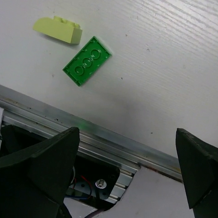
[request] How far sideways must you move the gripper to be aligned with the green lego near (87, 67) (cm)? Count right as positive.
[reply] -6
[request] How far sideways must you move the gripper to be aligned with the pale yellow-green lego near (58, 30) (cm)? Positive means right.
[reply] -8
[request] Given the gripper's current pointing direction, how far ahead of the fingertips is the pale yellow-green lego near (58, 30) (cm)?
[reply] 12
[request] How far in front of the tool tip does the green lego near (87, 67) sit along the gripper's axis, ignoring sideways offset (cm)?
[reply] 12
